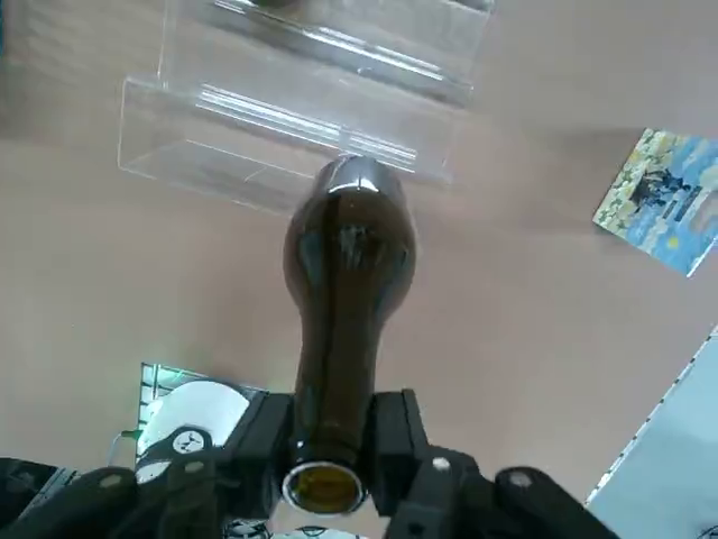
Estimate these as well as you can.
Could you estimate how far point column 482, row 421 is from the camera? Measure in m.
Around 0.685 m
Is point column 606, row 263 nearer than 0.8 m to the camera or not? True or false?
True
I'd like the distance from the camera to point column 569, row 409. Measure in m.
Around 0.672 m
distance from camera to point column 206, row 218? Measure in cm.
Around 55.3 cm
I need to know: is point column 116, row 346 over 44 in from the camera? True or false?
False
